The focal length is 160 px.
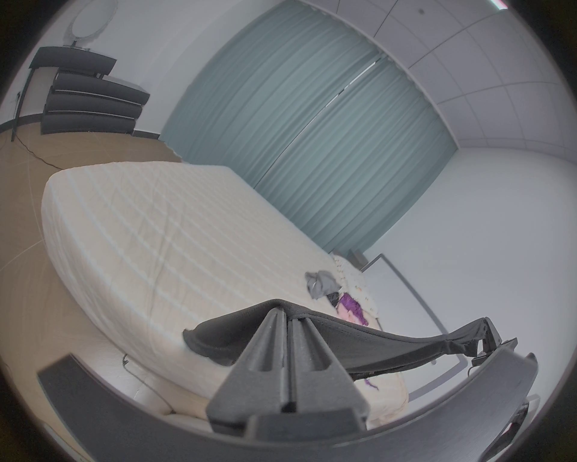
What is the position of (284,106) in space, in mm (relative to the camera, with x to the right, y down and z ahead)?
(-38, -1407, 1481)

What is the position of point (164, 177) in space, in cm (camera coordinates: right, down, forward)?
(-59.9, -25.9, 61.2)

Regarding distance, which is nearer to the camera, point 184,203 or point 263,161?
point 184,203

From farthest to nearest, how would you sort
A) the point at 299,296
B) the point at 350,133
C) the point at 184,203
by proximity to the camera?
the point at 350,133
the point at 299,296
the point at 184,203

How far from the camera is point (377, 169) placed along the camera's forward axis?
5.471 ft

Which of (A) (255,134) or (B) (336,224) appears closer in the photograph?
(A) (255,134)

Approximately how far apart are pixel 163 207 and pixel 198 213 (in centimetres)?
16.2

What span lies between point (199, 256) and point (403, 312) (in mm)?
1511

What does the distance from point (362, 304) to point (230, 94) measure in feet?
8.672

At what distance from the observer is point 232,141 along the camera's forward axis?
1656 millimetres

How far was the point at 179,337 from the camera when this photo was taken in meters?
0.264

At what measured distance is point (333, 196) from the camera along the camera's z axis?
1827mm

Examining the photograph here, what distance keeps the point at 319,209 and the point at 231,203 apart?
1206mm

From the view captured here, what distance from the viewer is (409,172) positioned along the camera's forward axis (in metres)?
1.633

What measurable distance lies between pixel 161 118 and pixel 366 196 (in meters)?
2.941

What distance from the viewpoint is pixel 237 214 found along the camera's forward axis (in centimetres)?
90.0

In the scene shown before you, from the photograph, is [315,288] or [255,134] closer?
[315,288]

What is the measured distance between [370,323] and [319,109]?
218.2 centimetres

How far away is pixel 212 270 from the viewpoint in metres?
0.483

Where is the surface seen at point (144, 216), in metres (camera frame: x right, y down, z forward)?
(-0.475, -0.047, 0.399)

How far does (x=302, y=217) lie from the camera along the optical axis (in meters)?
1.944

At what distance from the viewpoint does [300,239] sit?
1422 mm

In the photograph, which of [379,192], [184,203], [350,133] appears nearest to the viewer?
[184,203]
